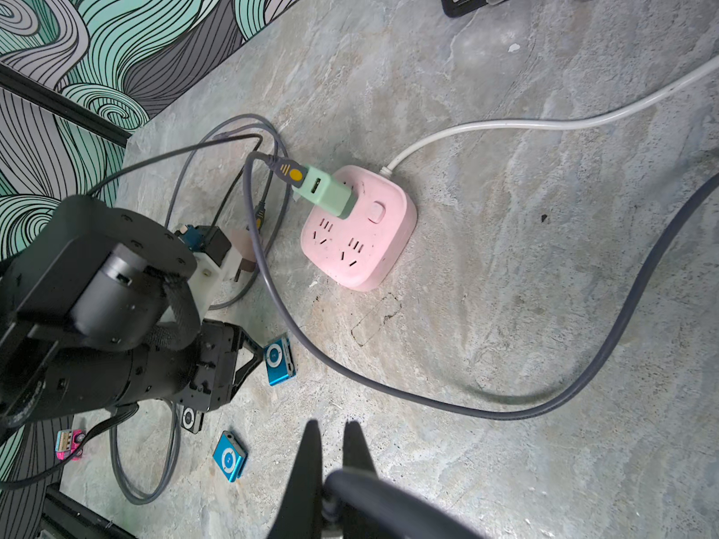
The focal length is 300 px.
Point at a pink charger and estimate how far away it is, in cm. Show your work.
Position in the image: (353, 247)
Endpoints: (330, 276), (387, 179)
Apparent size = √((387 - 330)² + (276 - 179)²) = 113 px
Actual size ≈ 9.8 cm
Distance from the camera = focal length × actual size / apparent size = 300 × 9.8 / 113 = 26.0 cm
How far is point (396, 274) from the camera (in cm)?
28.1
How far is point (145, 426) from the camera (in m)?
0.437
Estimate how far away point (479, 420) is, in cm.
22.0
